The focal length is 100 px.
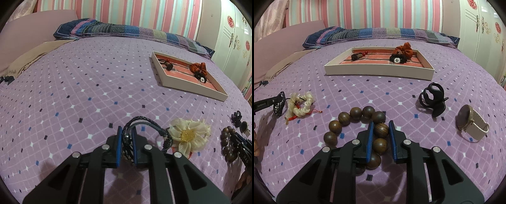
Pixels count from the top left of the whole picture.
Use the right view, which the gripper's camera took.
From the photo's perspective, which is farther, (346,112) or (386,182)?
(346,112)

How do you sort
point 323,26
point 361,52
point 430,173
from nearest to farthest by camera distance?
1. point 430,173
2. point 361,52
3. point 323,26

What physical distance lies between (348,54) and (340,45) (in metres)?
0.540

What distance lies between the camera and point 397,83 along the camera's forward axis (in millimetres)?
222

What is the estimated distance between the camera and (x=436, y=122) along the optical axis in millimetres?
137

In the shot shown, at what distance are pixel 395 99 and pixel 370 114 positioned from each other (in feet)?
0.213

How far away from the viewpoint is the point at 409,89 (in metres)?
0.203

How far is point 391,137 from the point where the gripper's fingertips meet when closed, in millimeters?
43

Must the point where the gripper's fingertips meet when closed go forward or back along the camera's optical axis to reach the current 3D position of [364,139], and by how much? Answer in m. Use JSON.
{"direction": "back", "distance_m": 0.044}

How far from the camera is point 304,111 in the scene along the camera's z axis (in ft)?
0.466

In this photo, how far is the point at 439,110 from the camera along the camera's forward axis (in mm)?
134

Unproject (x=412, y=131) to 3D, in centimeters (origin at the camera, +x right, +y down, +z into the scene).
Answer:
(4.7, 4.6, 12.9)

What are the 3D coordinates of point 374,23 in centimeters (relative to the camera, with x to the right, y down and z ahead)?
(-8.4, -133.2, 130.7)

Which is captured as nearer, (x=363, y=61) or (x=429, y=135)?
(x=429, y=135)

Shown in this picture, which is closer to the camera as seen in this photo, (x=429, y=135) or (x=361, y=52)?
(x=429, y=135)

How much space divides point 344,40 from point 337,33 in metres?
0.304

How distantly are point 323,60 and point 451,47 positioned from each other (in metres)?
1.370

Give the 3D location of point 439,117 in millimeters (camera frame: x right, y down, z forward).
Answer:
(102, 31, 144)

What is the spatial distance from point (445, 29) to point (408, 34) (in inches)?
35.05

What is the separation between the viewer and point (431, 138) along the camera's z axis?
11.8 centimetres

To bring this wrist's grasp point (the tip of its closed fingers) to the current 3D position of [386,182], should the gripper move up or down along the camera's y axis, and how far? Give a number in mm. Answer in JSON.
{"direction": "down", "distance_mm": 56}

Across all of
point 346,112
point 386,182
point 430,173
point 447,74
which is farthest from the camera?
point 447,74

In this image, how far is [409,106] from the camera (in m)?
0.165

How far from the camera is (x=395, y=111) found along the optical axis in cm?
15.7

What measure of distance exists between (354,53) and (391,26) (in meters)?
1.386

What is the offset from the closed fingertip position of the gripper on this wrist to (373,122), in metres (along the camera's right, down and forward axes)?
(-0.009, -0.009, -0.014)

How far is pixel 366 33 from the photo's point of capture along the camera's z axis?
93.2 centimetres
